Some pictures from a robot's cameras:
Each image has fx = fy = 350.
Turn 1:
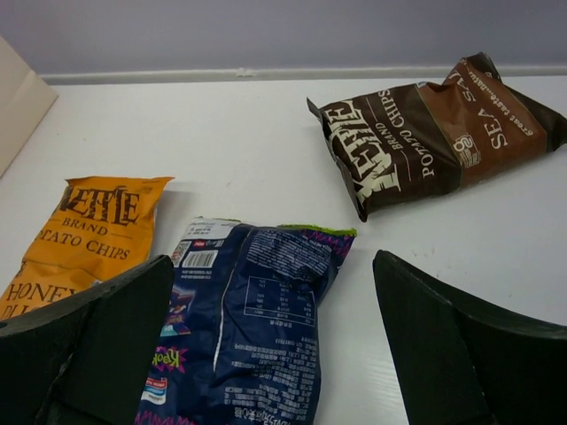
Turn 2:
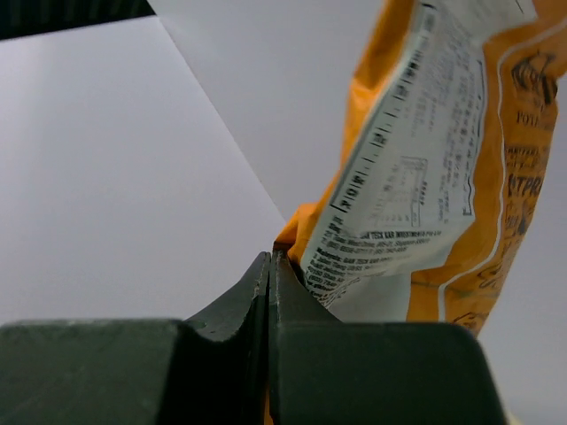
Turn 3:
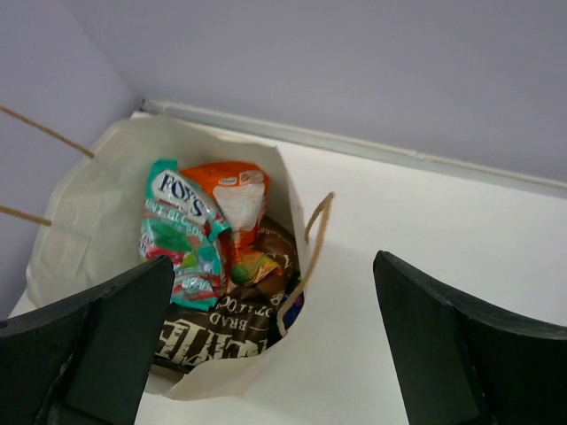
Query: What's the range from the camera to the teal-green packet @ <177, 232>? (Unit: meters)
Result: 0.378
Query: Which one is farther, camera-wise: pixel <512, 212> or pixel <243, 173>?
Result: pixel <512, 212>
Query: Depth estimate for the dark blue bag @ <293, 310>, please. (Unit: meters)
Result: 0.389
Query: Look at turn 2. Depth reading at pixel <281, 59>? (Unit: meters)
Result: 0.515
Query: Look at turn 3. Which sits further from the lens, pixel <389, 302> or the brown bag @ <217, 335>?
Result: brown bag @ <217, 335>
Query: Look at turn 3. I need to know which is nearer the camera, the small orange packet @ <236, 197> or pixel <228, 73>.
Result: small orange packet @ <236, 197>
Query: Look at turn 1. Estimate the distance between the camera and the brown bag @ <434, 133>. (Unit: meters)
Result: 0.363
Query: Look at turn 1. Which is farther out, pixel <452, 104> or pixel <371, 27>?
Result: pixel <371, 27>
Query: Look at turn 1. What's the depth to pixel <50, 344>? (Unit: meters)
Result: 0.072
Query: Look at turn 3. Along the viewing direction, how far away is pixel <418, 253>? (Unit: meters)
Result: 0.535
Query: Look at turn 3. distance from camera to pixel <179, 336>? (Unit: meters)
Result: 0.337
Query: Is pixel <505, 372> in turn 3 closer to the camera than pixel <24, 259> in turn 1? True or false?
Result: true
